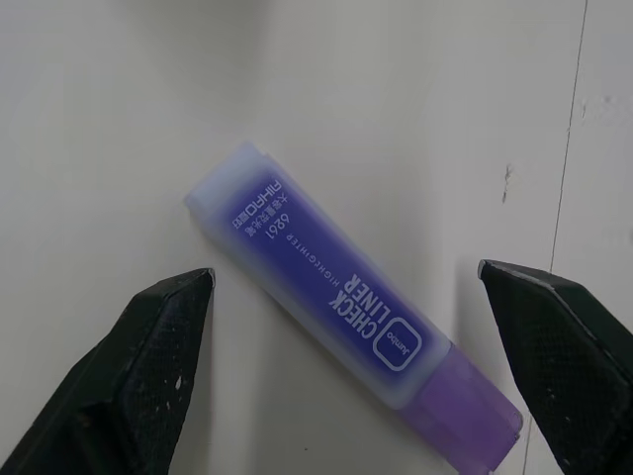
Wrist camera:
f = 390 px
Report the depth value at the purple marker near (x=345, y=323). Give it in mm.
about 100 mm
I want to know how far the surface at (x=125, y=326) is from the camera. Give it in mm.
about 68 mm
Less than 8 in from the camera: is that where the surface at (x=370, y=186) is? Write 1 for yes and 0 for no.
1
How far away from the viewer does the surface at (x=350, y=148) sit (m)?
about 0.122 m
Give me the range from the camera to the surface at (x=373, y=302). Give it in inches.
about 4.0 in
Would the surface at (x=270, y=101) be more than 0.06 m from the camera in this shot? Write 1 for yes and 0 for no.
1
